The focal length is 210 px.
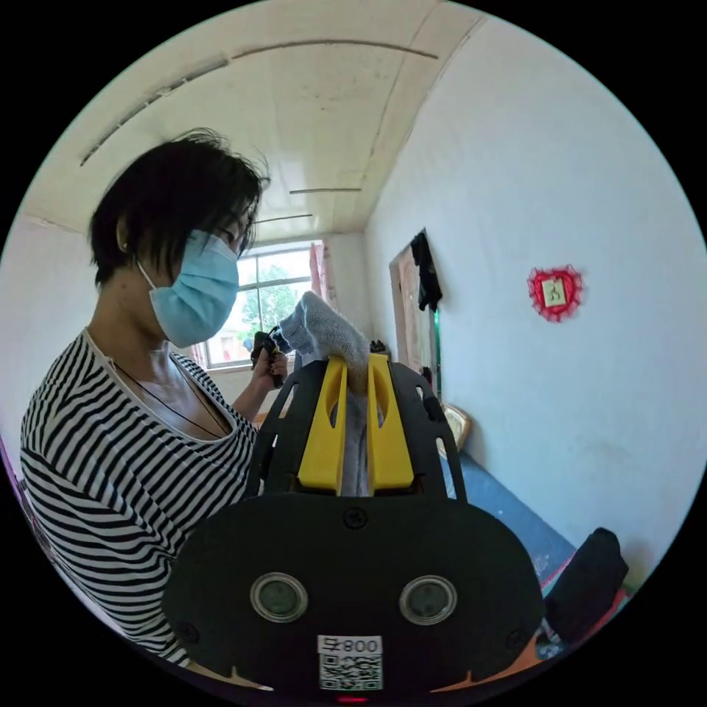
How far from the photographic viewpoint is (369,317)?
14.416ft

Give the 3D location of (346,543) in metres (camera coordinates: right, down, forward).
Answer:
(-0.002, 0.046, 0.039)

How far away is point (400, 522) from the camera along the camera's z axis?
0.142 ft

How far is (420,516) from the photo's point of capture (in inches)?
1.75

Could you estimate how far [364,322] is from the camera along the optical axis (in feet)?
14.431

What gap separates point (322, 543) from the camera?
0.127 feet

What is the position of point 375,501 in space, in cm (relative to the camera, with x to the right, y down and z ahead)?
(0.5, 3.9, 4.9)

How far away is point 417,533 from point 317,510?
0.027m

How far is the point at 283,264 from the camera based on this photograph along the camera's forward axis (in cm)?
424.9

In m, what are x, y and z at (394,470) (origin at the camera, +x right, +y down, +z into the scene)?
(0.013, 0.037, 0.062)

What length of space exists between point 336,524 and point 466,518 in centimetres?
3.6

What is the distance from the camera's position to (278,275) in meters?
4.262

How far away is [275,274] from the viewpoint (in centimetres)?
424.9

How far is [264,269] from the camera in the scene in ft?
13.746
